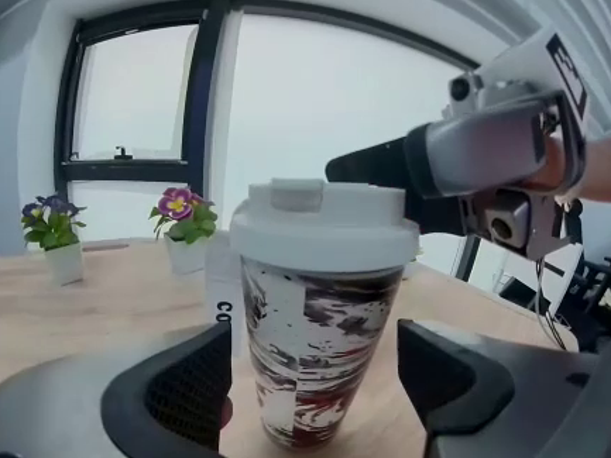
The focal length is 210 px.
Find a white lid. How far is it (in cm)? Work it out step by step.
Location: (347, 212)
Edge pixels: (322, 270), (326, 183)
Apparent size = sqrt((326 - 322)**2 + (270 - 183)**2) = 87 px
True size ~ 2.8 cm
Depth = focal length * true size / apparent size = 210 * 2.8 / 87 = 6.8 cm
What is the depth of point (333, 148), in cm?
103.0
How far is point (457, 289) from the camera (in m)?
0.393
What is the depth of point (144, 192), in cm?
91.1
